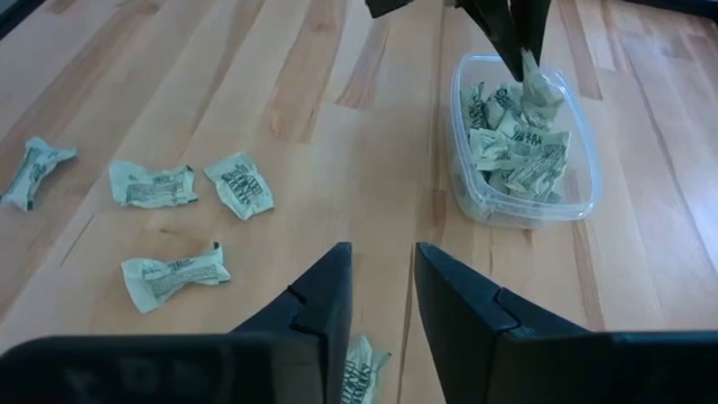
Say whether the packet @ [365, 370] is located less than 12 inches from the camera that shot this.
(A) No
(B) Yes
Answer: B
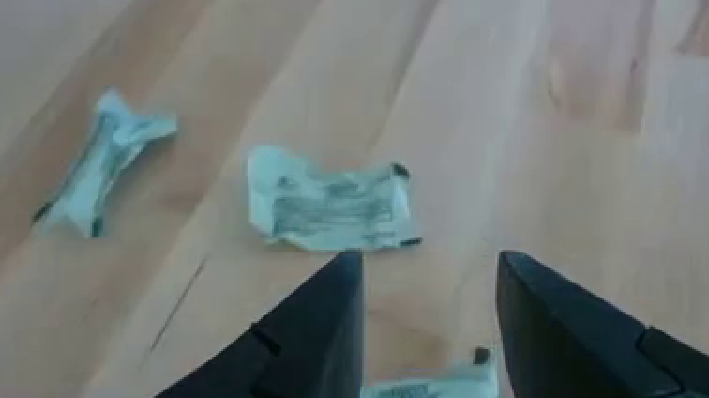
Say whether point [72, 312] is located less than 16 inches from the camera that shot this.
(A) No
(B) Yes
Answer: B
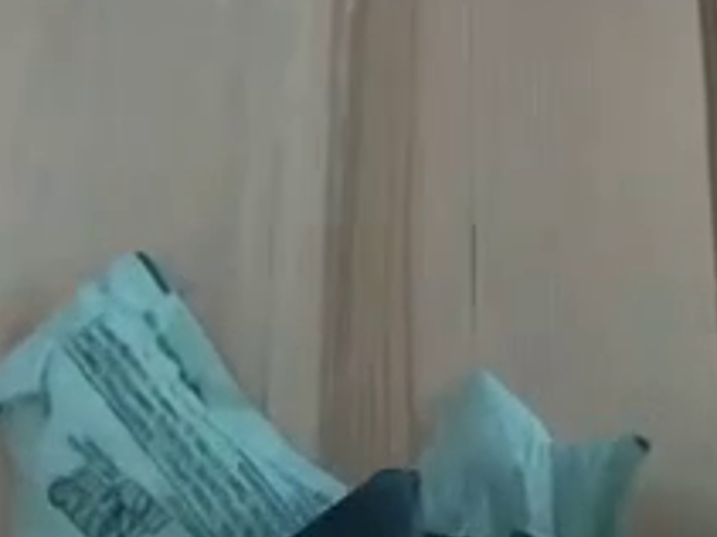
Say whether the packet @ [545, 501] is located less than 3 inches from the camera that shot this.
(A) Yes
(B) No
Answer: B
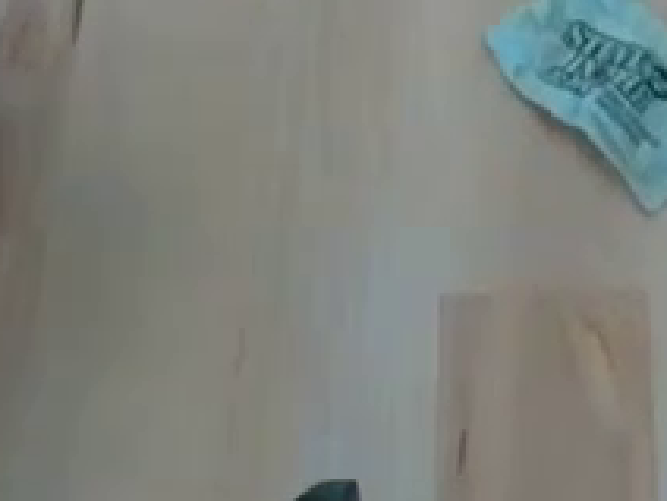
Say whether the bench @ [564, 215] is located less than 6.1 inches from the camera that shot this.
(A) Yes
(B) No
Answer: B
